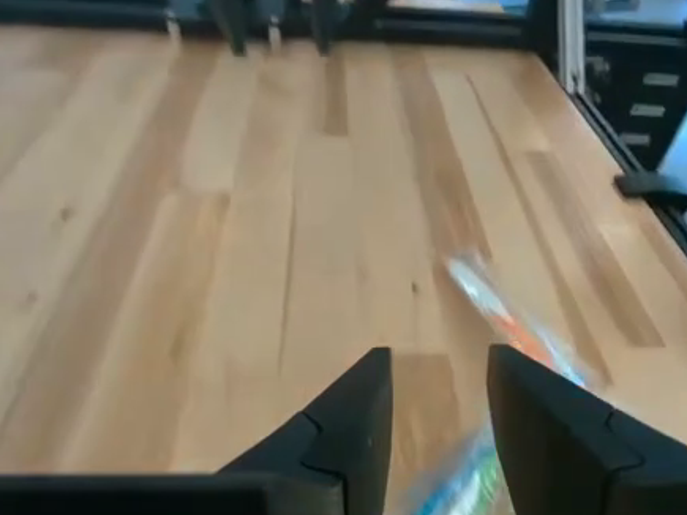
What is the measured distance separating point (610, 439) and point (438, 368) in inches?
8.17

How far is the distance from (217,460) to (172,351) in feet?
0.223

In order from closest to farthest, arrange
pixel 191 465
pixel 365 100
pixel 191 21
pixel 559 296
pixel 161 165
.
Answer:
pixel 191 465, pixel 559 296, pixel 161 165, pixel 365 100, pixel 191 21

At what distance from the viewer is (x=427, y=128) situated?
455 mm

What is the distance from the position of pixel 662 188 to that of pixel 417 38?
338 mm

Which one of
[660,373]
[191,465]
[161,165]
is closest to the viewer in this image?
[191,465]

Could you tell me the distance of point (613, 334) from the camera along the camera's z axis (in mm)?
284

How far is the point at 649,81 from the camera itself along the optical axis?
61.3 centimetres

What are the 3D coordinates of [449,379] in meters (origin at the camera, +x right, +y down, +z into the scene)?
(0.055, 0.064, 0.261)

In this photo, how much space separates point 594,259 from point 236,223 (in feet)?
0.796

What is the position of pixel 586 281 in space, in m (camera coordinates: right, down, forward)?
(0.157, 0.016, 0.315)

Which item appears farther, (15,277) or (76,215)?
(76,215)

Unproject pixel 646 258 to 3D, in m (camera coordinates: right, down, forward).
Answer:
(0.210, 0.000, 0.333)

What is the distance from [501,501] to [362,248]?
0.573 ft

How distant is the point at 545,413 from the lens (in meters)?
0.072

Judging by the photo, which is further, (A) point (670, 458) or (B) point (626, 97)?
(B) point (626, 97)

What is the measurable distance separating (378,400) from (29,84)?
52.8 cm

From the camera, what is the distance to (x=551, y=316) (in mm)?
293

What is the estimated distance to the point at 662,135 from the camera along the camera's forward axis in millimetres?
656

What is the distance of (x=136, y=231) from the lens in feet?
1.128

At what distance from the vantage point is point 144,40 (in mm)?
573

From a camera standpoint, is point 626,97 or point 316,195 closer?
point 316,195

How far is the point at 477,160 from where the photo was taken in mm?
418
